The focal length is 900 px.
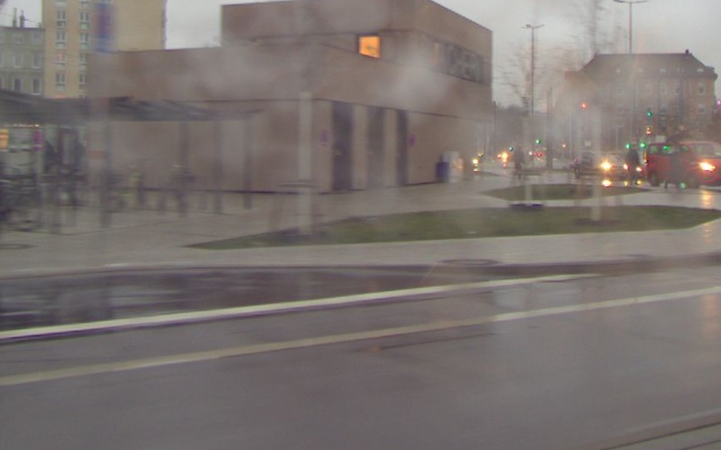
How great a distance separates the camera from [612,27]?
1828 cm

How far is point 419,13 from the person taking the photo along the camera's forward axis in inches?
1446

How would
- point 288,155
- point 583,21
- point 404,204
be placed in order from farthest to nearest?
point 288,155, point 404,204, point 583,21

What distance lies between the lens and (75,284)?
36.4 ft

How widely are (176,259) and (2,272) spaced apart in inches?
81.3

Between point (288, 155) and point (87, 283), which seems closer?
point (87, 283)

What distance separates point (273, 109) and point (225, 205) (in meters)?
7.14

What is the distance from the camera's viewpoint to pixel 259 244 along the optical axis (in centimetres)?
1367

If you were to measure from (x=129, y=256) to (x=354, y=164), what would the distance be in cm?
1961

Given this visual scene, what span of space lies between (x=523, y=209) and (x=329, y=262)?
488 inches

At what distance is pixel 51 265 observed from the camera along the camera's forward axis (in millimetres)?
10525

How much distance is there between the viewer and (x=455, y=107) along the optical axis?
42076 millimetres

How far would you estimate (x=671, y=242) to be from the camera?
1303 cm

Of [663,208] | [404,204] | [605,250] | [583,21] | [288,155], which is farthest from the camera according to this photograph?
[288,155]

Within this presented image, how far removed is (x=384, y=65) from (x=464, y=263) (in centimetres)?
2294

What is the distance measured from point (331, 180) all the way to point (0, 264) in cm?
1940

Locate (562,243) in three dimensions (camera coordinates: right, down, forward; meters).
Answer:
(2.85, 0.23, 12.87)

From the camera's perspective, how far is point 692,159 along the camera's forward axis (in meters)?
38.0

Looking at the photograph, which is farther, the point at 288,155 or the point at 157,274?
the point at 288,155

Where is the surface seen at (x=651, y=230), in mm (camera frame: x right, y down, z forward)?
(4788, 67, 15043)

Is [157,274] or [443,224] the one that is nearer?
[157,274]

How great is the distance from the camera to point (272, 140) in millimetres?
28216

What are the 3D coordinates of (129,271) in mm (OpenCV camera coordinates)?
(-2880, 551, 11174)
